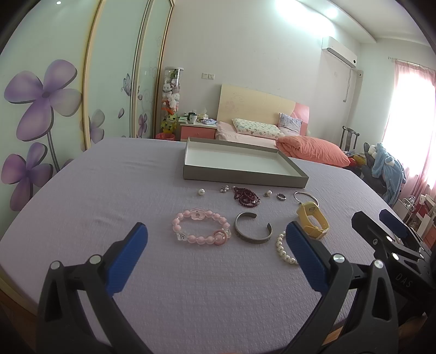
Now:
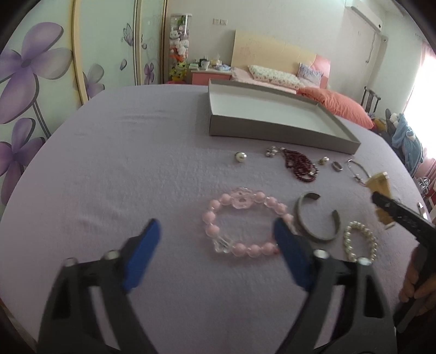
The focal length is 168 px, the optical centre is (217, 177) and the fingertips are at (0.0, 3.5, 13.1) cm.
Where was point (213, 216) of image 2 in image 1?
[178, 221]
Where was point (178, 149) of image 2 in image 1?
[162, 187]
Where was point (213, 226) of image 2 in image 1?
[177, 225]
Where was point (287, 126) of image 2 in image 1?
[243, 171]
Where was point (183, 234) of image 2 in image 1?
[159, 230]
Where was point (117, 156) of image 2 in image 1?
[121, 188]
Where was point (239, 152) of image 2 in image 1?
[200, 188]
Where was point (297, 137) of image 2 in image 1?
[251, 179]
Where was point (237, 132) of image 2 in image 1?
[202, 176]
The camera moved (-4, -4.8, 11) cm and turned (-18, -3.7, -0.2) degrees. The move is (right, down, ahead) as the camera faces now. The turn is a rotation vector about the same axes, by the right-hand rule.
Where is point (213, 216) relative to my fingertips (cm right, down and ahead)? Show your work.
Match in image 1: (178, 221)
Lens distortion: small
Corrected for the turn = (178, 221) rotated by (18, 3.7, 0.2) degrees = (190, 167)
Parallax in y = 167 − 216 = -49 px
Pixels from centre = 167 − 177 = -10 px
Depth = (focal length × move down − pixels from centre × move ahead) ÷ parallax = (168 × (-4.8) − (-10) × 11) ÷ (-49) = (-806.4 − (-110)) ÷ (-49) = -696.4 ÷ (-49) = 14.2 cm
Right of the camera = (x − centre x) × depth ÷ focal length = (213 − 217) × 14.2 ÷ 168 = -0.3 cm
Down from the camera = (y − centre y) × depth ÷ focal length = (216 − 177) × 14.2 ÷ 168 = 3.3 cm
Offset = (right, down, depth) − fingertips = (-0.3, 3.3, 14.2) − (0.0, 3.5, 13.1) = (-0.3, -0.2, 1.1) cm
Between the fingers? maybe
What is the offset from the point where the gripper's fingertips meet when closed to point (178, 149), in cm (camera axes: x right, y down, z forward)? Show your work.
Match in image 1: (162, 187)
Lens distortion: too large to triangulate
Depth ≈ 21.5 cm
Right of the camera ≈ -5.1 cm
Down from the camera ≈ -3.7 cm
Offset = (right, down, depth) − fingertips = (-5.1, -3.7, 21.5) − (0.0, 3.5, 13.1) = (-5.1, -7.2, 8.4) cm
Between the fingers? no
